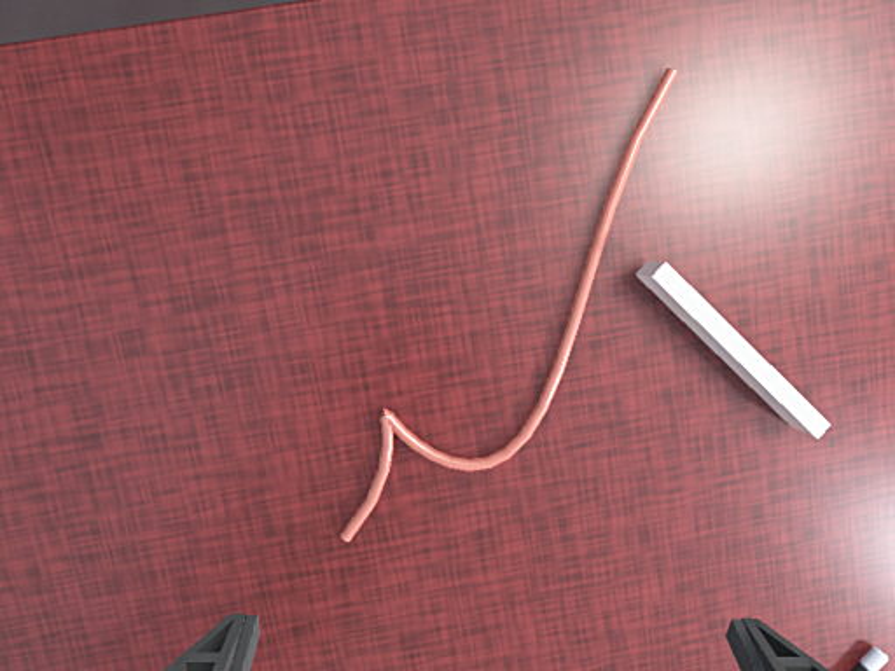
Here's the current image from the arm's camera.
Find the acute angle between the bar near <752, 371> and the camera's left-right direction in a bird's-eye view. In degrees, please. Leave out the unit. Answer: 42
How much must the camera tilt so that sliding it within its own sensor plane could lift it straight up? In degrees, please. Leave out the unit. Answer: 81
